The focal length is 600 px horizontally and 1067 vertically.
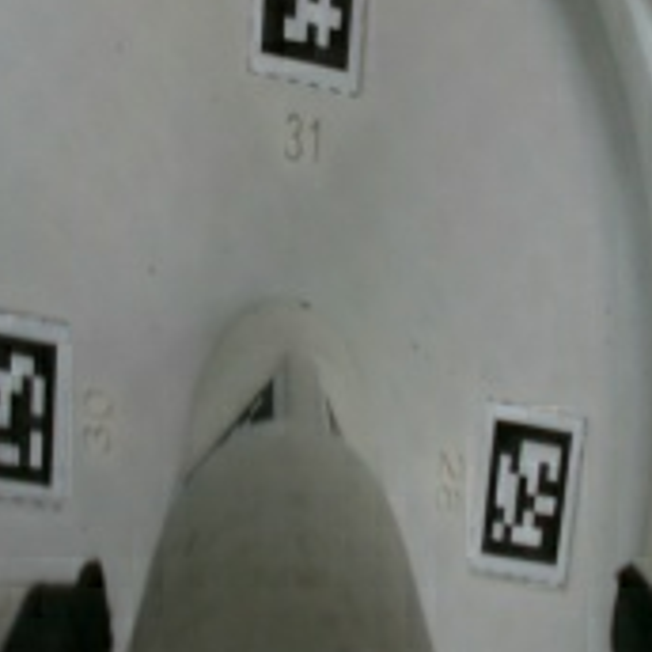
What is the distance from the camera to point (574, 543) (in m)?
0.156

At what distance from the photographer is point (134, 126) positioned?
0.136 meters

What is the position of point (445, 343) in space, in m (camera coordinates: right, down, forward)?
(0.029, 0.002, 0.148)

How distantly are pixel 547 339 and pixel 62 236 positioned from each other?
117 mm

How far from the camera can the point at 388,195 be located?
0.467ft

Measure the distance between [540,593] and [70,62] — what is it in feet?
0.447

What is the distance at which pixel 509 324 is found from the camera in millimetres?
148

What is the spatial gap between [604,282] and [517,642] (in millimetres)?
57

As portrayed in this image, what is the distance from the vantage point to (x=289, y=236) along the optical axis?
0.142 m

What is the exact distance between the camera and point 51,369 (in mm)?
141

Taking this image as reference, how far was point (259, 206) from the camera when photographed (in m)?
0.140

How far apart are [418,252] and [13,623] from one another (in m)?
0.099

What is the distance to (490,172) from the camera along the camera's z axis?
0.143 metres

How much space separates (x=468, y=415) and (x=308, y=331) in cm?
4.3

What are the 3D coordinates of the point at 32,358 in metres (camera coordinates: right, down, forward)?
(-0.069, 0.004, 0.141)

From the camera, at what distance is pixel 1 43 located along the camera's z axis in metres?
0.131

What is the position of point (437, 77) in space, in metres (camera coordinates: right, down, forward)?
(0.026, -0.033, 0.139)

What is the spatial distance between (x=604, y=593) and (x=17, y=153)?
0.511 ft
